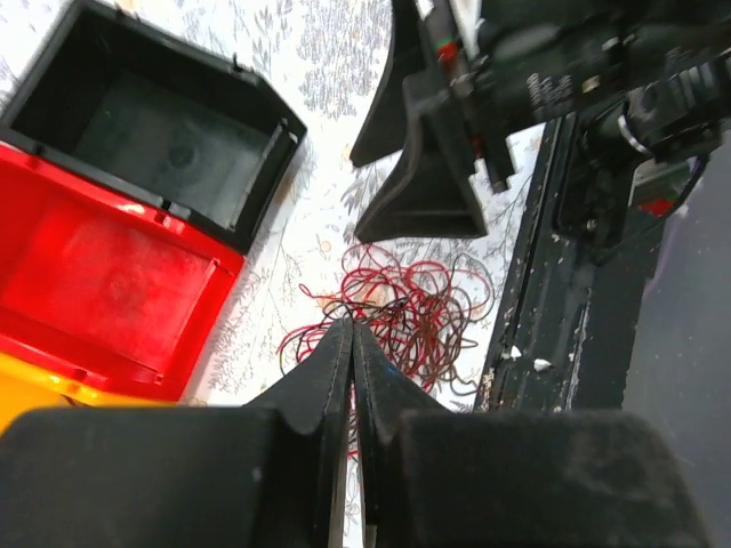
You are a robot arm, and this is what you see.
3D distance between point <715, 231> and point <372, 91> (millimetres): 378
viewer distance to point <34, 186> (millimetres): 328
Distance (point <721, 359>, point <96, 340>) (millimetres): 577
